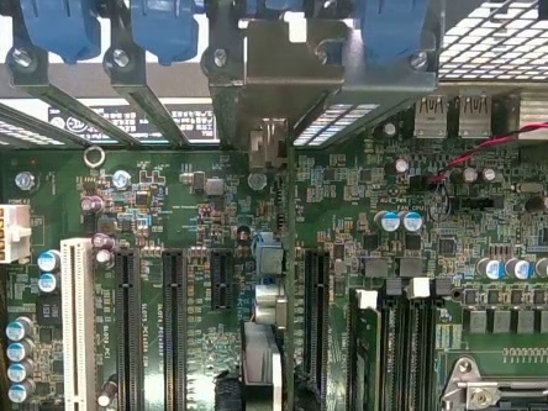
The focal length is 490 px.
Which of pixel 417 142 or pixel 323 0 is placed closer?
pixel 323 0

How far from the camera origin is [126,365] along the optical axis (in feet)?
0.670

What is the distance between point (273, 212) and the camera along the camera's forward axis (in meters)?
0.211

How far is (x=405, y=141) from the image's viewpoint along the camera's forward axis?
214 millimetres

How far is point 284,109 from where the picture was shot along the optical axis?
5.04 inches

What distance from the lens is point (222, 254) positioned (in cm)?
20.7

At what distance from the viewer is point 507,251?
0.220m

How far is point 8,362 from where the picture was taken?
0.652 ft

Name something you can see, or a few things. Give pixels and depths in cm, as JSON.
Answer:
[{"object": "motherboard", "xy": [151, 185], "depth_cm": 20.7}, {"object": "gpu", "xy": [262, 370], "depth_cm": 13.6}]

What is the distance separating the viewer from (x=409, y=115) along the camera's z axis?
20.6 centimetres

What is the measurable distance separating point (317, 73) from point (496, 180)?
0.145 m

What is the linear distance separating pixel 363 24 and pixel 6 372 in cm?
19.9

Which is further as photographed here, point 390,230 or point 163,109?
point 390,230

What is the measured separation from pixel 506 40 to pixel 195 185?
0.406 feet

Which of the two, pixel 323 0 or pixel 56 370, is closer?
pixel 323 0

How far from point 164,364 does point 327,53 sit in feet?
0.512

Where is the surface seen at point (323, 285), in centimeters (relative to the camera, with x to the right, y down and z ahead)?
(2.1, 3.5, 21.0)

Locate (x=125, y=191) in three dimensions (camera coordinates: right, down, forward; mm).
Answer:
(-64, -6, 206)
